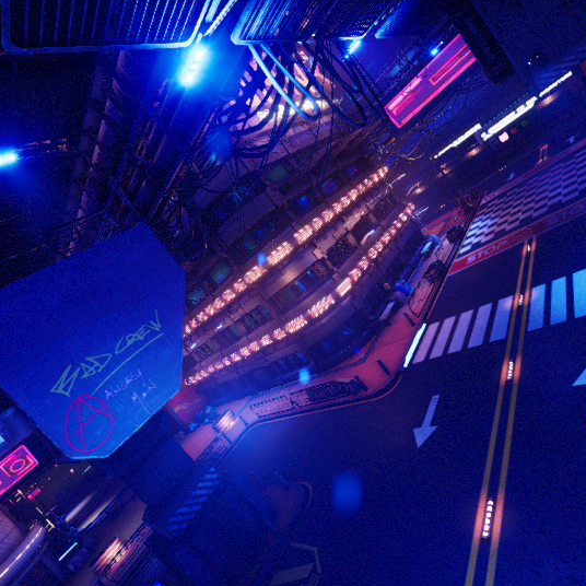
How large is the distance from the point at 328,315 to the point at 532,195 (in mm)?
20180

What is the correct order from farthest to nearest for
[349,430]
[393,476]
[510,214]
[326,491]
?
1. [510,214]
2. [349,430]
3. [326,491]
4. [393,476]

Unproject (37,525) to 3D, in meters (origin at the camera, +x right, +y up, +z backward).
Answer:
(-19.58, -17.85, -25.24)

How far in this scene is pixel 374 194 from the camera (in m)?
34.5

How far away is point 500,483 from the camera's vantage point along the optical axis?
10071 mm

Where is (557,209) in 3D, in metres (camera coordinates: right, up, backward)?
(17.49, 5.47, -24.23)

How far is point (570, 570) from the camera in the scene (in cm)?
741

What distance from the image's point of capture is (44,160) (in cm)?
1594

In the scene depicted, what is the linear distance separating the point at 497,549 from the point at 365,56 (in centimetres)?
7810

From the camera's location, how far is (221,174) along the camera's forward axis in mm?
23924

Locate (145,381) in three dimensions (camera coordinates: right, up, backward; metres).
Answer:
(-5.18, -3.12, -11.97)

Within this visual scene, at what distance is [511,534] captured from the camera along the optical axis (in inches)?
344

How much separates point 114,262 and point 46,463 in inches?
276

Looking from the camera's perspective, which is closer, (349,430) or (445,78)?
(349,430)

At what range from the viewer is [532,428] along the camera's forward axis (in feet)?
36.0

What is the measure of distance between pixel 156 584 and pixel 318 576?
26.8 ft

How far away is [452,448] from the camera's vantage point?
1232cm

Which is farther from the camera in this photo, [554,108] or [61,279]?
[554,108]

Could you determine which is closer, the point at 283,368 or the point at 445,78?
the point at 283,368

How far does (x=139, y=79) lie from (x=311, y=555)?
18390 mm

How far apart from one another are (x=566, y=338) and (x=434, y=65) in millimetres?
30713

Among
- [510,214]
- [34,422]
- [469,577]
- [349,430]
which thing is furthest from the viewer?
[510,214]

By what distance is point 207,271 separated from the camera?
93.5 feet
